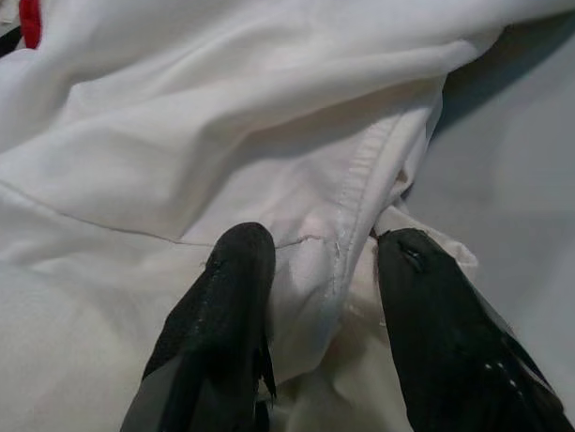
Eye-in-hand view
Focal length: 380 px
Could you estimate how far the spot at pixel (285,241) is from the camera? 10.8 centimetres
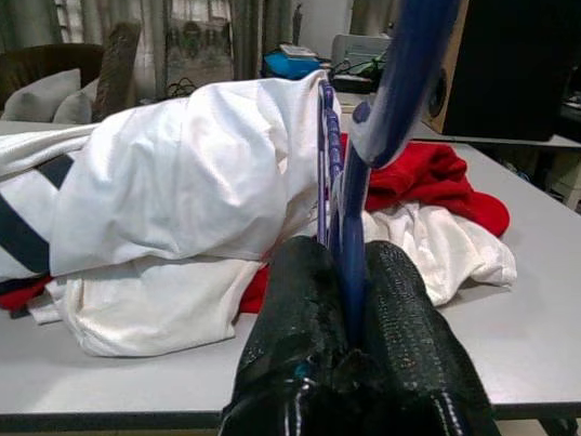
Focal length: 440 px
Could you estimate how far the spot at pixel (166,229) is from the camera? 33.3 centimetres
